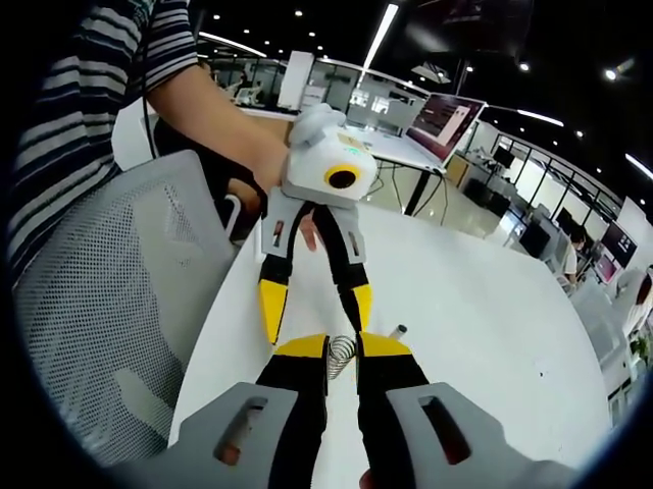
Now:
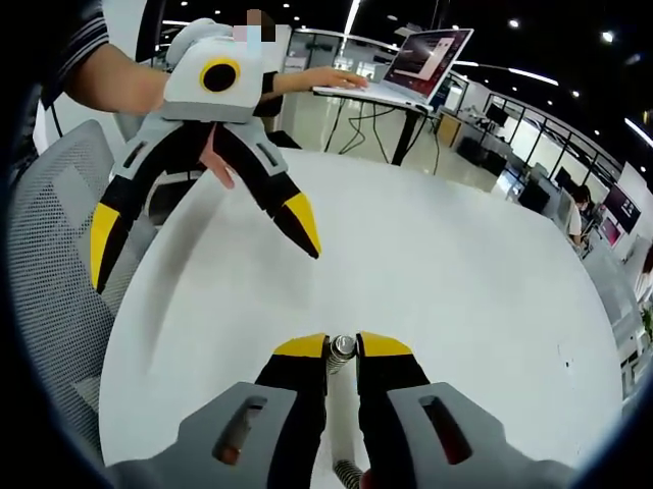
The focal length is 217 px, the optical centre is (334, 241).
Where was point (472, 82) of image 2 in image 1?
[482, 122]
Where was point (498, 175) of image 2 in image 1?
[501, 216]
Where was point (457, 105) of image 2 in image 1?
[466, 145]
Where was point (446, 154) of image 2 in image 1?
[452, 194]
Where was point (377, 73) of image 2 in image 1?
[390, 109]
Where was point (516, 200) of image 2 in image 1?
[517, 241]
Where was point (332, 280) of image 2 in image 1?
[374, 304]
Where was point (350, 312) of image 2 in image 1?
[386, 324]
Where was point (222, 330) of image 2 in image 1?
[307, 333]
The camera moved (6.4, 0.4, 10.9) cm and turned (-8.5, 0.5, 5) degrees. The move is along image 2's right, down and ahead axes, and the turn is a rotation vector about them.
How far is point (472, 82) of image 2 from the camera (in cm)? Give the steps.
Match in image 1: (482, 122)
Lens distortion: too large to triangulate
Depth by eye ~ 359.5 cm
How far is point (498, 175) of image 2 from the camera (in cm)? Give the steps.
Match in image 1: (501, 216)
Lens distortion: too large to triangulate
Depth by eye ~ 375.4 cm
